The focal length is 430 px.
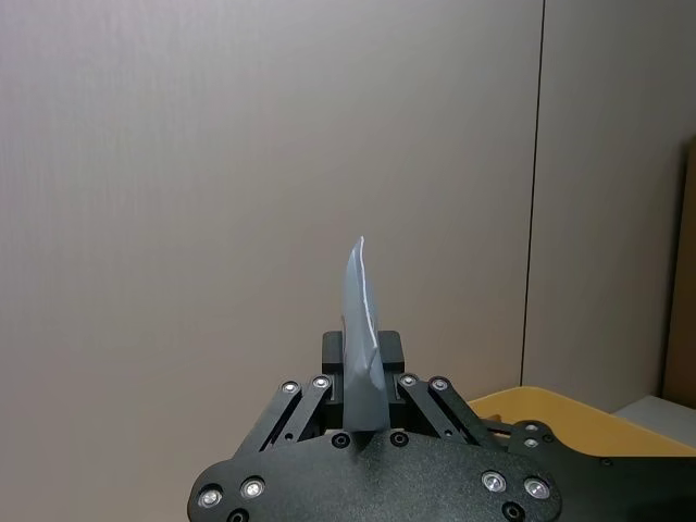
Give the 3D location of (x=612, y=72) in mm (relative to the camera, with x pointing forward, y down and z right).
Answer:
(643, -290, 404)

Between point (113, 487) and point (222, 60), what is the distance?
1.160 feet

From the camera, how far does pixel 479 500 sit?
101mm

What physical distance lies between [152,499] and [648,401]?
89.3cm

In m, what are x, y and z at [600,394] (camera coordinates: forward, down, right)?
(0.747, 0.231, 0.447)

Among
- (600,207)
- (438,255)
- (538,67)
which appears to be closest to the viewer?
(438,255)

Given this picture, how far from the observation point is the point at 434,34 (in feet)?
1.492

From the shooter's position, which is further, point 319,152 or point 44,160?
point 319,152

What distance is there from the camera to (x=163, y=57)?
31.9 cm

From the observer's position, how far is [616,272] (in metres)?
0.724

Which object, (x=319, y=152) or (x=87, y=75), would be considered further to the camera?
(x=319, y=152)

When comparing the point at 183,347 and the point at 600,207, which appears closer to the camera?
the point at 183,347

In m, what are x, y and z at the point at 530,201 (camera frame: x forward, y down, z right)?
(0.578, -0.083, 0.248)

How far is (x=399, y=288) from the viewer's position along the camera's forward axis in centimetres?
47.2

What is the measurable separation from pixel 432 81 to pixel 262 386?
0.361 meters

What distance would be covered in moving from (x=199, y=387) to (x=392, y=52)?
368 mm

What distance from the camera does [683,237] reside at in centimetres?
81.3

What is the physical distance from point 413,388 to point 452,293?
0.383 meters

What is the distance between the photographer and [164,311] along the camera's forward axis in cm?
34.4

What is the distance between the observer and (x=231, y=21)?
342 mm

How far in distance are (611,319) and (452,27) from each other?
564 mm

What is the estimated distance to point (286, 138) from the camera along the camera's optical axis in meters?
0.380

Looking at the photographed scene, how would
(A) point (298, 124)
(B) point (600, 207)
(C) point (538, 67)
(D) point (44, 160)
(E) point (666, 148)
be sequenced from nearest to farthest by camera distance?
1. (D) point (44, 160)
2. (A) point (298, 124)
3. (C) point (538, 67)
4. (B) point (600, 207)
5. (E) point (666, 148)
